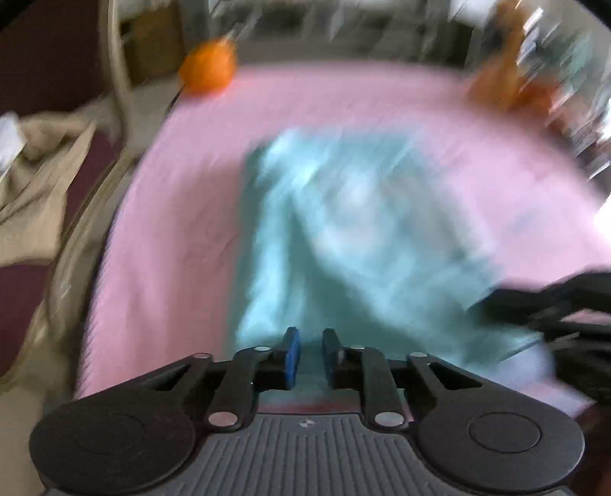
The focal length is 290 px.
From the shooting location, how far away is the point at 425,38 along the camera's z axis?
1.535 m

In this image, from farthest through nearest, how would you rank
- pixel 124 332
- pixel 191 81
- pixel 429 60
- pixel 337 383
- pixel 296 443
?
pixel 429 60, pixel 191 81, pixel 124 332, pixel 337 383, pixel 296 443

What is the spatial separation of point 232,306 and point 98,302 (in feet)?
0.420

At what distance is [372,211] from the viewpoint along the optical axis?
22.7 centimetres

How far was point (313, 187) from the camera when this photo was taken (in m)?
0.233

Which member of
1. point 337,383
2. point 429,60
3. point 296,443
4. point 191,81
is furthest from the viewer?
point 429,60

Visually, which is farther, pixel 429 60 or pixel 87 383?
pixel 429 60

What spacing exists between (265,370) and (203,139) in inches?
12.85

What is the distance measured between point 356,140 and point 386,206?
0.103 m

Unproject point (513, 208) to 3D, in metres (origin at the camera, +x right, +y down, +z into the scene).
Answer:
(0.239, -0.072, 0.263)

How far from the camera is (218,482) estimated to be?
0.133ft

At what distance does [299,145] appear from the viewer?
0.260m

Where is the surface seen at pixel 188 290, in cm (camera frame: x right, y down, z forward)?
(-9.0, 1.5, 20.0)

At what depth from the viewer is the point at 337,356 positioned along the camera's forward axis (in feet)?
0.342

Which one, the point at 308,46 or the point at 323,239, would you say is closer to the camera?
the point at 323,239

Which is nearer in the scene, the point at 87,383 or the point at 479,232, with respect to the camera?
the point at 87,383

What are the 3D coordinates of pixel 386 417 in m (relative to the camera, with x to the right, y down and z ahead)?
(0.019, 0.036, 0.061)

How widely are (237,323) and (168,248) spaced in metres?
0.111

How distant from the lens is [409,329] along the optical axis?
165 mm

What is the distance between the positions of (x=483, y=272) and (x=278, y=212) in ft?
0.569

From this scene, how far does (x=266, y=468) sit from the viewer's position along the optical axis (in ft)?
0.149

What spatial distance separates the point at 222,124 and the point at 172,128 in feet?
0.267

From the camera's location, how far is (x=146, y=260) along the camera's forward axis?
0.703 feet
